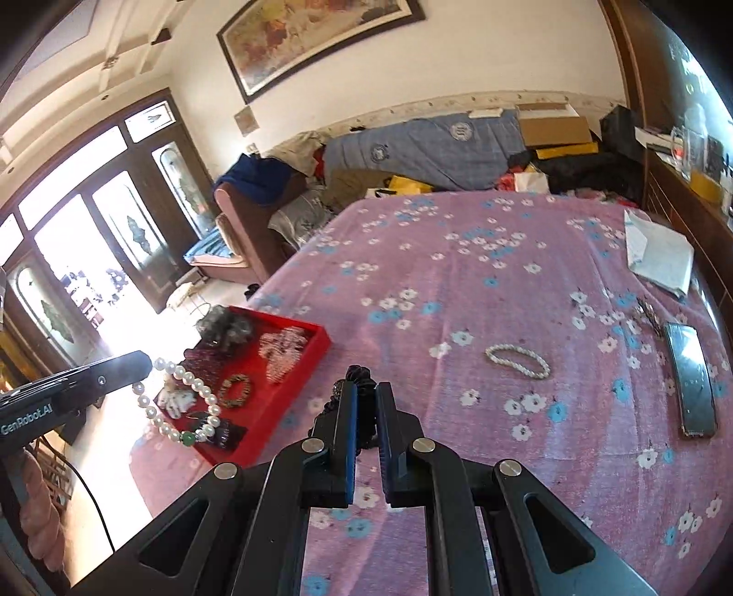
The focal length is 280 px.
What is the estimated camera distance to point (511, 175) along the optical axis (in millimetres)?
1026

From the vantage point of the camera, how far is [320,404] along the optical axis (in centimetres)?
32.4

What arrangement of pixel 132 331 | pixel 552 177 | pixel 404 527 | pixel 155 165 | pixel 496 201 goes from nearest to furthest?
pixel 404 527
pixel 496 201
pixel 552 177
pixel 155 165
pixel 132 331

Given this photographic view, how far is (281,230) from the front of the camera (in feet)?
5.76

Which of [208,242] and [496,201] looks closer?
[496,201]

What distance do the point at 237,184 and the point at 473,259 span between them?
1657 mm

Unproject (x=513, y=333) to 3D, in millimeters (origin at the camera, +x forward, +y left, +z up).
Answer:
(305, -183, -20)

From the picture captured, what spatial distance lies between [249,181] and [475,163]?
1376 millimetres

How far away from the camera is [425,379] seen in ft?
1.00

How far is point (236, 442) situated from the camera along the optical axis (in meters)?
0.30

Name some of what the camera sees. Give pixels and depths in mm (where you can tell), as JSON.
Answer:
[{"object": "phone", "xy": [694, 390]}, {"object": "bracelet", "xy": [183, 403]}, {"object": "black scrunchie", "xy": [359, 378]}, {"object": "tray", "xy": [284, 398], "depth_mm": 325}]

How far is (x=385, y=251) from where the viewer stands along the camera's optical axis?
53.0cm

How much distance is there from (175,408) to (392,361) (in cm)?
33.5

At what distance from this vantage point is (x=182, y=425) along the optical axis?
1.120 feet

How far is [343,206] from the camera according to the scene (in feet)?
5.65

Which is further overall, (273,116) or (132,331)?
(132,331)

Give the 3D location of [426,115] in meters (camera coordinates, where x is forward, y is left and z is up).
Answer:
(1.481, -0.425, 1.329)

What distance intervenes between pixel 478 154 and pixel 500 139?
0.16m
